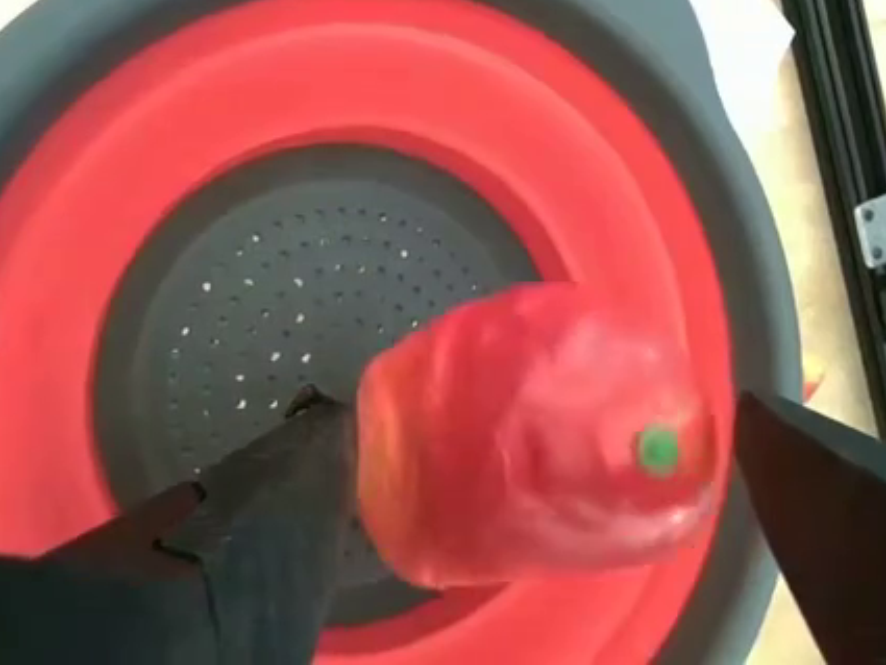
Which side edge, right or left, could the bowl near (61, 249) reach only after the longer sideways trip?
right
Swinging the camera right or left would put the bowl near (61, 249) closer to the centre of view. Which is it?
left
